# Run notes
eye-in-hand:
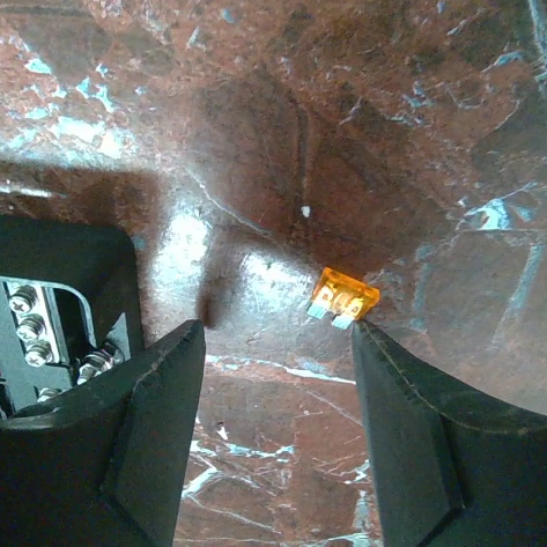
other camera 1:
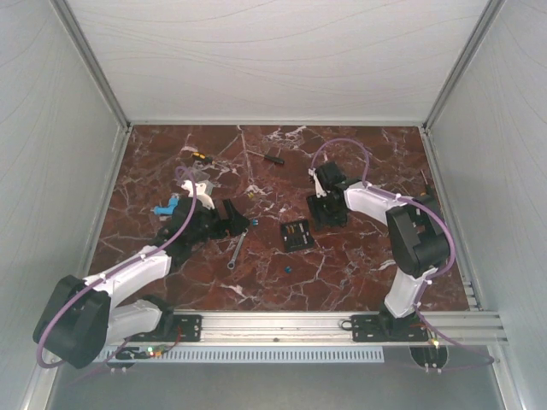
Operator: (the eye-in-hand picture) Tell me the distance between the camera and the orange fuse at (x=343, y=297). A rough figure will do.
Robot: 6 in
